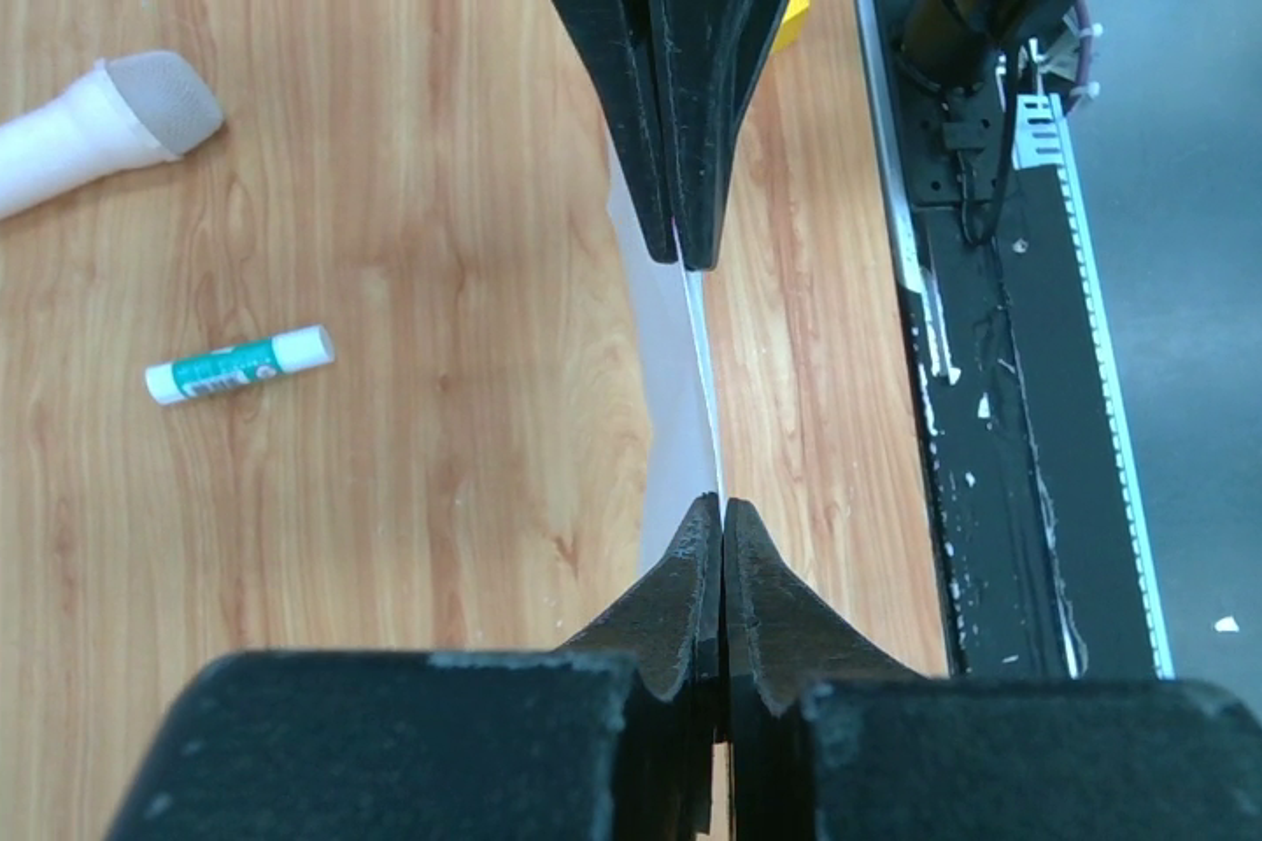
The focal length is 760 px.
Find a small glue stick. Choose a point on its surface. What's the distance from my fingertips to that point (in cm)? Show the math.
Where the fingertips would meet: pixel (723, 517), depth ≈ 14.9 cm
Small glue stick: pixel (249, 363), depth ≈ 37.1 cm
Ahead = object depth - fingertip depth = 37.1 - 14.9 = 22.2 cm
Right of the fingertips ≈ -23.6 cm
Down from the fingertips ≈ -4.9 cm
Distance = √(ahead² + right² + down²) = √(22.2² + (-23.6)² + (-4.9)²) = 32.8 cm
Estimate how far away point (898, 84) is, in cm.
46.6
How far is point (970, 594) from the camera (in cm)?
43.3
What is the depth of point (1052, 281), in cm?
46.9
